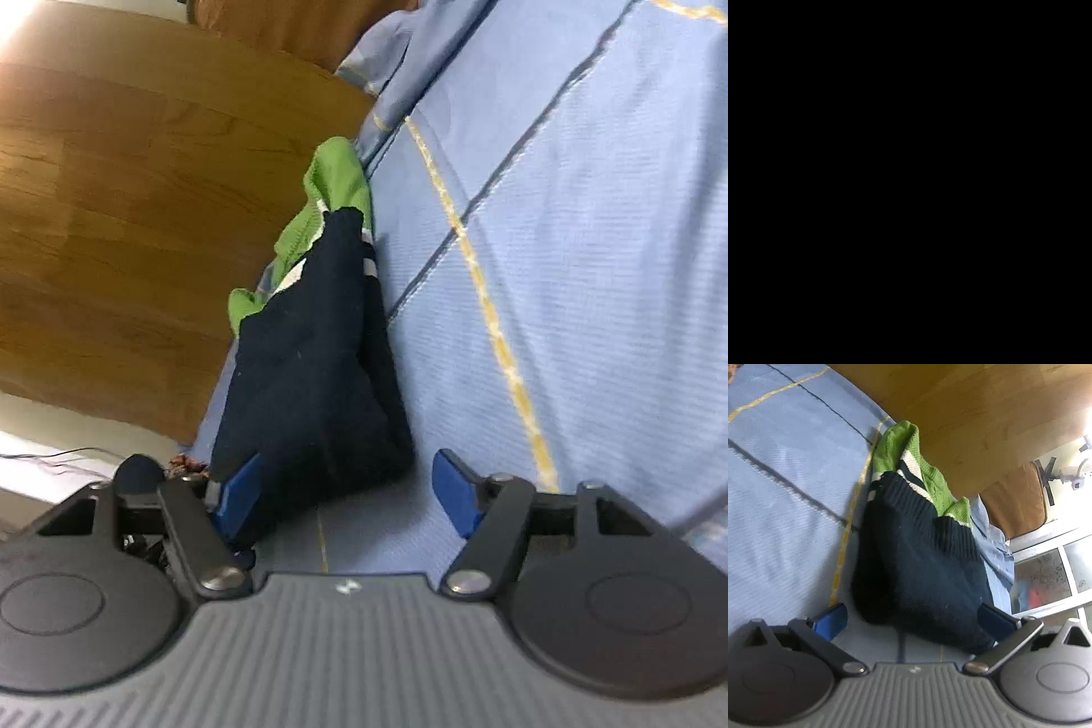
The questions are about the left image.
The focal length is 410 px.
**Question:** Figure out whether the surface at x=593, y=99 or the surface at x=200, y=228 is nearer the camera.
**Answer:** the surface at x=593, y=99

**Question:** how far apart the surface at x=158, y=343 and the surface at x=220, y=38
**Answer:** 46.6 cm

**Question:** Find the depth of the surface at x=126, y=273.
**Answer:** 50.5 cm

